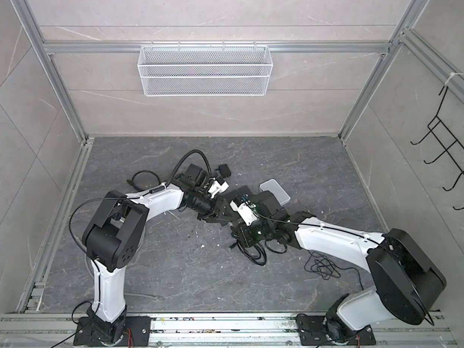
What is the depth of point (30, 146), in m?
0.90
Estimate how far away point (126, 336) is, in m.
0.74
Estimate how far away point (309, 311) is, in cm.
78.7
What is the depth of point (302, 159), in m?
1.15
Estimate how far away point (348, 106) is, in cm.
115.1
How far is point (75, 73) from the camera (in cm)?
103.6
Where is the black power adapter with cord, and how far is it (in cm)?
(225, 170), 109.8 cm
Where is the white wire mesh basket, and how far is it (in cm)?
(246, 73), 90.9 cm
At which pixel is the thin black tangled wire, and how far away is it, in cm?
(318, 262), 86.9 cm
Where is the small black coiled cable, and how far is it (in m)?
(131, 181), 1.062 m
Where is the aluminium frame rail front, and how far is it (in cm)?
(13, 330), 76.4 cm
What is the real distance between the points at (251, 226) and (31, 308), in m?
0.69
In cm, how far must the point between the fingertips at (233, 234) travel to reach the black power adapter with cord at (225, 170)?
29.0
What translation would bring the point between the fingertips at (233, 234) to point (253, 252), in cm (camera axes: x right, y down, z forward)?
6.7, 6.4, 0.9
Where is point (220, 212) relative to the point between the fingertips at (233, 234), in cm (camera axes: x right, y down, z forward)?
-4.6, -8.3, -6.4
